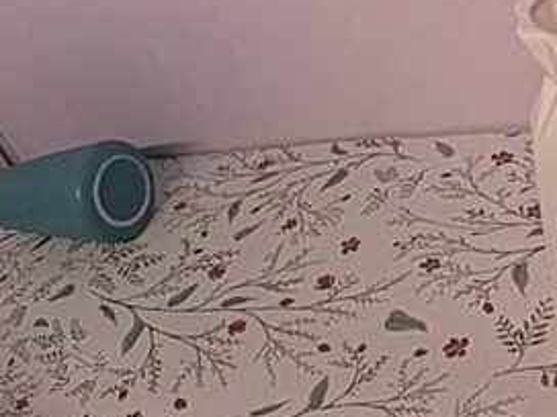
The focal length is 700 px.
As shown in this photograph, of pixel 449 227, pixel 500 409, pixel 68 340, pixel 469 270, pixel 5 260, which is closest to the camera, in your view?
pixel 500 409

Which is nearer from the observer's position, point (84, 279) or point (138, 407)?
point (138, 407)

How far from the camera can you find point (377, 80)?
0.605 metres

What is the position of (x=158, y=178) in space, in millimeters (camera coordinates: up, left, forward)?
(33, 130, 750)

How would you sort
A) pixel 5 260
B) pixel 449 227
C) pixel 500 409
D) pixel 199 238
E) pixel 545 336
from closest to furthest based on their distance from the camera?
pixel 500 409
pixel 545 336
pixel 449 227
pixel 199 238
pixel 5 260

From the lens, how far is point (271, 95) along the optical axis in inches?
26.17

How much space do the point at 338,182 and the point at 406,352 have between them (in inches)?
8.30

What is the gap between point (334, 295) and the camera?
50.5cm

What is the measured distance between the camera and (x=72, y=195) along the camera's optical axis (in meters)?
0.625

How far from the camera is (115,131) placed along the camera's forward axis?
794 mm

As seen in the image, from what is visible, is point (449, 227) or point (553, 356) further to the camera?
point (449, 227)

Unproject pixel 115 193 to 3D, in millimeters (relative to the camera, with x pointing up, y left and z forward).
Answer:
(15, 153, 645)

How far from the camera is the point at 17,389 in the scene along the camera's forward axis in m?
0.566

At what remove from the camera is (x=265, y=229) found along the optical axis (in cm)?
60.1

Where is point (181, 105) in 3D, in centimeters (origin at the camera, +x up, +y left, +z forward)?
(10.9, 10.2, 72.4)

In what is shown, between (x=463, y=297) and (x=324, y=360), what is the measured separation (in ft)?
0.338

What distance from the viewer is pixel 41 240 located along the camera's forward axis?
0.752 meters

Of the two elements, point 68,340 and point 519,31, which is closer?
point 519,31

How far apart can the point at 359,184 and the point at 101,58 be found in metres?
0.319

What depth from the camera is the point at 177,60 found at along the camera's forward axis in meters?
0.681

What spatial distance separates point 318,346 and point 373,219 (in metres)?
0.129

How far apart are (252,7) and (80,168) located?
21.4cm

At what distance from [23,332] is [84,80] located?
291mm
